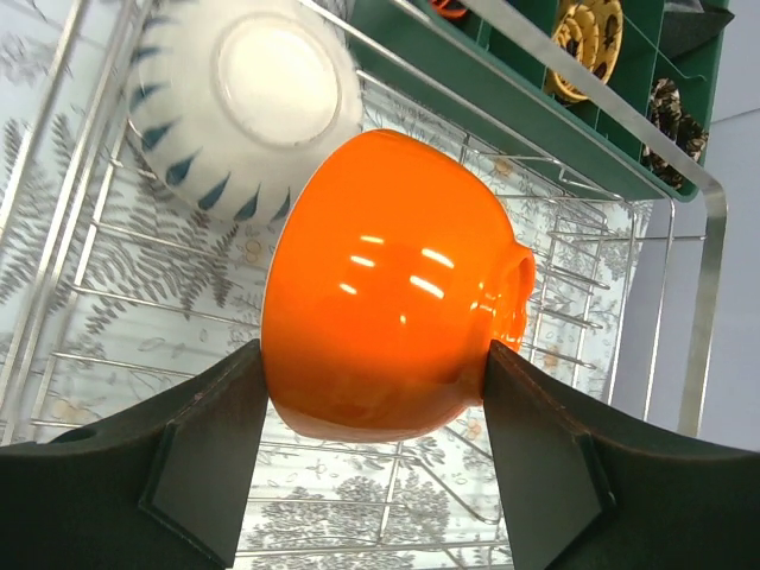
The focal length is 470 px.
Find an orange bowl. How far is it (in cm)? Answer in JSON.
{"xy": [399, 272], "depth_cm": 13.0}
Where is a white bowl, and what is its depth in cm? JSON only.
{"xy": [244, 94], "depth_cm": 18.7}
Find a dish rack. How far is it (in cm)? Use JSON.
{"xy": [127, 290], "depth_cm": 23.6}
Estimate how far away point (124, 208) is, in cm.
23.5
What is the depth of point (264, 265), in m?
0.274
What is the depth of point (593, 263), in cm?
44.1
